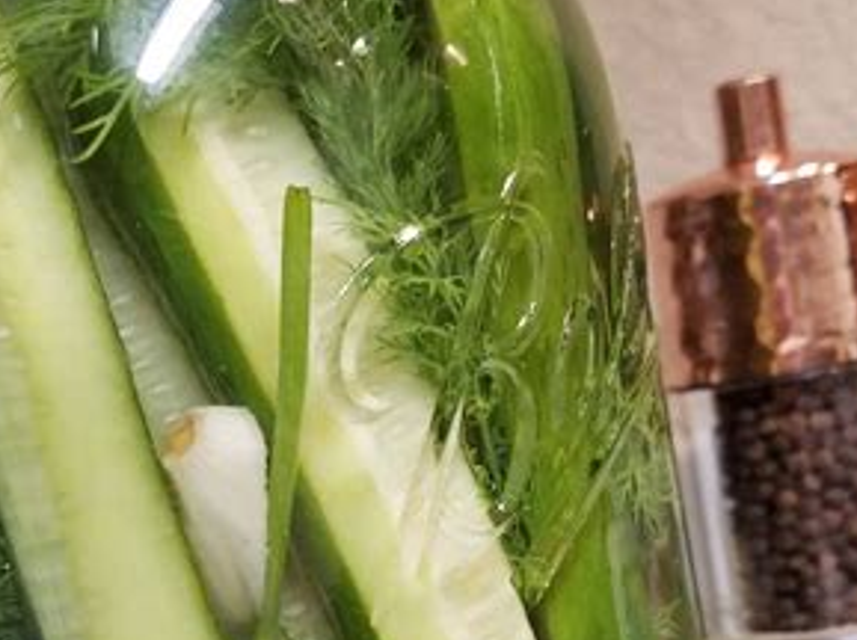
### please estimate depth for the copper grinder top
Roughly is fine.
41 cm.

